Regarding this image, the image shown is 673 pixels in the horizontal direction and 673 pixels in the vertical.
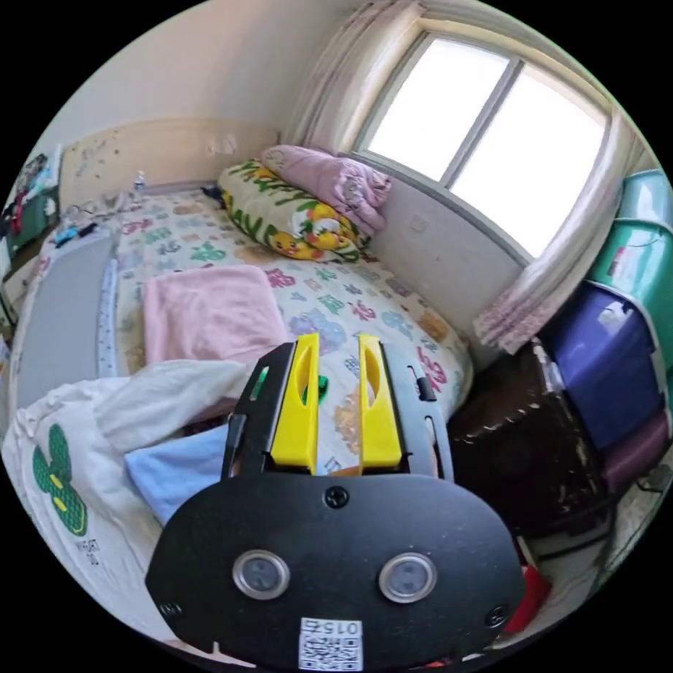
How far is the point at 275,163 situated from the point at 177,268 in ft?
3.538

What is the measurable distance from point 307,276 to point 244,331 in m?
0.658

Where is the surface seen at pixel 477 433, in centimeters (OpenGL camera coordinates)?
(60.9, -41.2, -69.3)

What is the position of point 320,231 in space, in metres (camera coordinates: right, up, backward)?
(-0.094, 0.616, -1.120)

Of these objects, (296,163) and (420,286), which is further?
(420,286)

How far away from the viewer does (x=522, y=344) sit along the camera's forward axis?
879 mm

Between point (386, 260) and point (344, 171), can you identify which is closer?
point (344, 171)

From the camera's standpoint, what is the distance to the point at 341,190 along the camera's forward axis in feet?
3.350

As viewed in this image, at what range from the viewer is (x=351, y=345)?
2.948ft

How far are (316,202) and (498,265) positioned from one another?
1.205 m

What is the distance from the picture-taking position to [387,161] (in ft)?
4.505

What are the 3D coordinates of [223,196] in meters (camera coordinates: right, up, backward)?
(-0.895, 1.113, -1.269)

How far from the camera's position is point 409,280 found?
4.968ft

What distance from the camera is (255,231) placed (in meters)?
1.102

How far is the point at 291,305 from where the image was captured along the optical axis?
3.005 ft

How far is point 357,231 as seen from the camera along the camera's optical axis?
53.97 inches

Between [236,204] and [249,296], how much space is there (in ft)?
3.425

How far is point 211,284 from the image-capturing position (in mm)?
604

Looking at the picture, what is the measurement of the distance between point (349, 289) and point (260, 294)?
64.4cm

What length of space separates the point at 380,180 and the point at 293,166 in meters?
0.591
